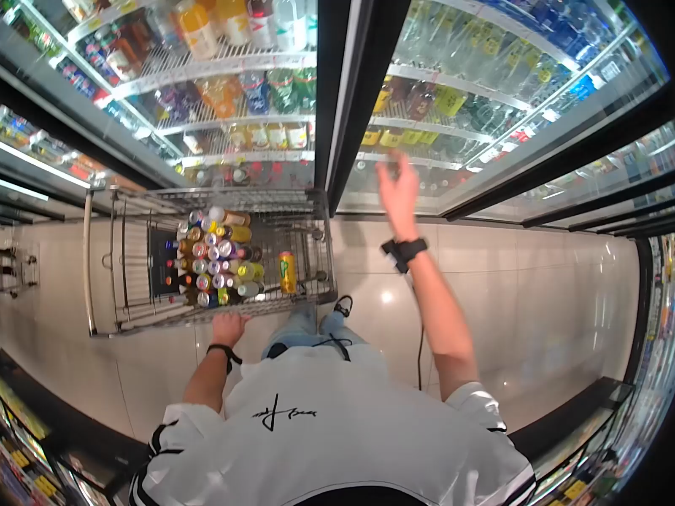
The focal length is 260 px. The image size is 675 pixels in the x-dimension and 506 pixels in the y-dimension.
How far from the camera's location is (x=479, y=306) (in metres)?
1.602

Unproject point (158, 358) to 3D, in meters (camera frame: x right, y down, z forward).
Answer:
(-1.183, 0.740, 1.339)

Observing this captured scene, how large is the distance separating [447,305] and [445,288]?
0.029 metres

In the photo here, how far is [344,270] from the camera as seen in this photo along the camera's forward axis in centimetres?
153.9

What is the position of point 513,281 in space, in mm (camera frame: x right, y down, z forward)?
(1330, 222, 1612)

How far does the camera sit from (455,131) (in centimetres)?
77.2

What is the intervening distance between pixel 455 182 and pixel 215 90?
3.603ft

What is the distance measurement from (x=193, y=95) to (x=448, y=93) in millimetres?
858

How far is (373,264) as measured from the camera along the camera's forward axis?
4.969ft

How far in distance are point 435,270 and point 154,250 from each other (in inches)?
36.44

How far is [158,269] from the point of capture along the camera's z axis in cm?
78.1

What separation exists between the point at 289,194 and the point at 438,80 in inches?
45.89

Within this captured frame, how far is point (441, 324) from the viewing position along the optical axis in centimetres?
39.1

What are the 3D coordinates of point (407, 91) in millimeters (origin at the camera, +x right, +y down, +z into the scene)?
(240, -514, 696)

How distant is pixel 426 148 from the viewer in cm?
100.6

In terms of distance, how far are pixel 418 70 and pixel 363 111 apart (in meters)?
0.259

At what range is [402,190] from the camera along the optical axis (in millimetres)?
435

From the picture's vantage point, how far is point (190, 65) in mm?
431
